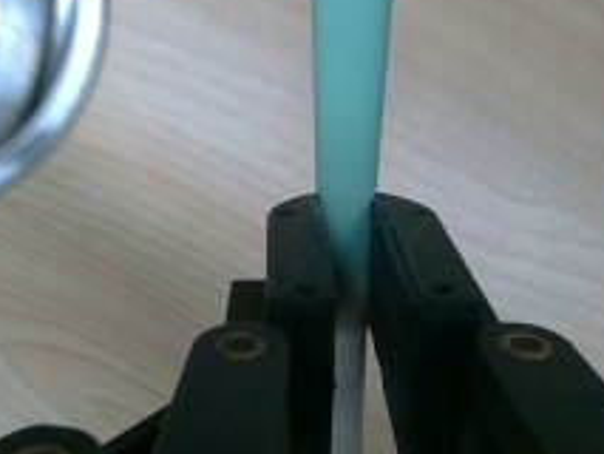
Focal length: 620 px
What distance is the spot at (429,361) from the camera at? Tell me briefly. Maybe 7.7 cm.
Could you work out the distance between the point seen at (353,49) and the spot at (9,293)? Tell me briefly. Roughly 17.8 cm in a straight line.
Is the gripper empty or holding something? Holding something
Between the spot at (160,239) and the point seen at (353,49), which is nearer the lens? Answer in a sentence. The point seen at (353,49) is nearer.
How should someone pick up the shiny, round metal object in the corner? Grip it by its rim and lift it gently, keeping it level.
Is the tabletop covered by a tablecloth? No, it's bare
